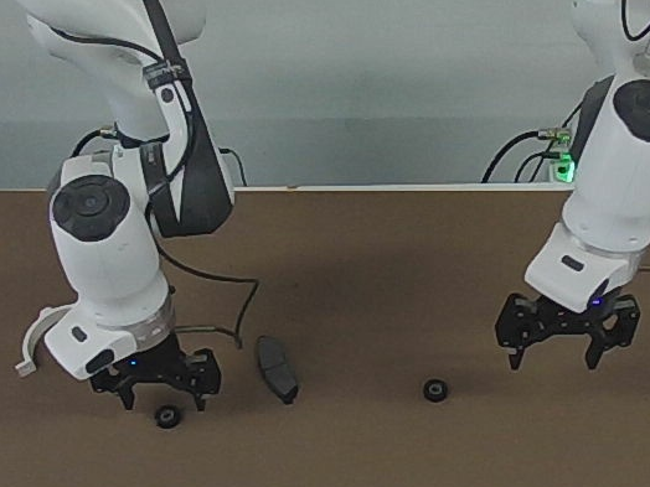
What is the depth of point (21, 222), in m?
1.191
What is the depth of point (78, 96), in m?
1.802
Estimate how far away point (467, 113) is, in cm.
191.1
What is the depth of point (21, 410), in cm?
99.3
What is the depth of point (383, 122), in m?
1.922
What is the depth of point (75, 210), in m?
0.688
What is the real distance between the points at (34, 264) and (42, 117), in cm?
88.6
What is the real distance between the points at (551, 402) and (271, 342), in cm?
39.0
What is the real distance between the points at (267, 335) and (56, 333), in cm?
32.9
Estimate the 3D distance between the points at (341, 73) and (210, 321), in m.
0.932
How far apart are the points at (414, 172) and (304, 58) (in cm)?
43.9
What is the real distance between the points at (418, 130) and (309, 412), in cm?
114.9
